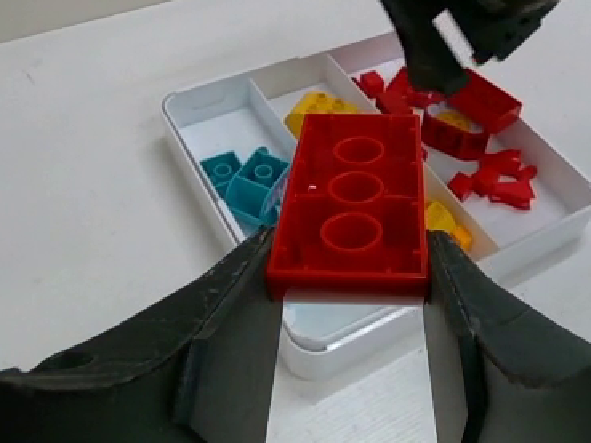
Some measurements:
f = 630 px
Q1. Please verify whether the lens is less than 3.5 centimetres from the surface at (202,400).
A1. No.

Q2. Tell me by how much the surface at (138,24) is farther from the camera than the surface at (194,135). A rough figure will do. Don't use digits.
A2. Eleven centimetres.

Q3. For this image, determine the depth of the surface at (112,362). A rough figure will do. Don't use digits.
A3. Eight centimetres.

